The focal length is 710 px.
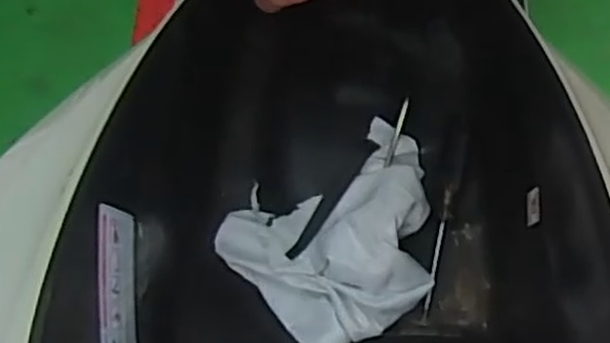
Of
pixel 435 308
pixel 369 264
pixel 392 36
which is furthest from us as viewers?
pixel 392 36

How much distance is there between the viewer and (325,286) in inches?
23.11

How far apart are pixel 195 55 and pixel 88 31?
890mm

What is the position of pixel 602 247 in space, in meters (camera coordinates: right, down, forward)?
(0.267, 0.069, 0.619)

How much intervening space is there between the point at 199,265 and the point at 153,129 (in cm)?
12.9

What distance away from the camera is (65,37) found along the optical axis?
4.745ft

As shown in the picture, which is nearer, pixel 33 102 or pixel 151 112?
pixel 151 112

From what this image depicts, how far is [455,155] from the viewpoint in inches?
25.26

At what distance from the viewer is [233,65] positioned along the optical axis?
667mm

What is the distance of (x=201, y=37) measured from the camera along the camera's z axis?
0.66 m

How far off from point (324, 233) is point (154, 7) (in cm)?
80.9

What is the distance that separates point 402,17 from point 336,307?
29.6 centimetres

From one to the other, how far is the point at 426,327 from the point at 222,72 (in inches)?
11.53

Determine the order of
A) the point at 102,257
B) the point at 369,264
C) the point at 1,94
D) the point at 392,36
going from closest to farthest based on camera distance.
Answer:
the point at 102,257
the point at 369,264
the point at 392,36
the point at 1,94

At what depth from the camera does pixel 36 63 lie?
140.4 cm

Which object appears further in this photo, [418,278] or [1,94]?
[1,94]

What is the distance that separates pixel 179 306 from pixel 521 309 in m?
0.29

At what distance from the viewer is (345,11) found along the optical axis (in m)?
0.69

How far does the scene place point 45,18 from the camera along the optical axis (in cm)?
144.2

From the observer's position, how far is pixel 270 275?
60.1cm

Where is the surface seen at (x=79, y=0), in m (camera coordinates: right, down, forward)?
(-0.454, -0.347, 1.478)

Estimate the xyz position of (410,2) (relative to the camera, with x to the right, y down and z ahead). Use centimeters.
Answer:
(10.4, -16.6, 68.4)

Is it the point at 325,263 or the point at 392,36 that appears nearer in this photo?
the point at 325,263
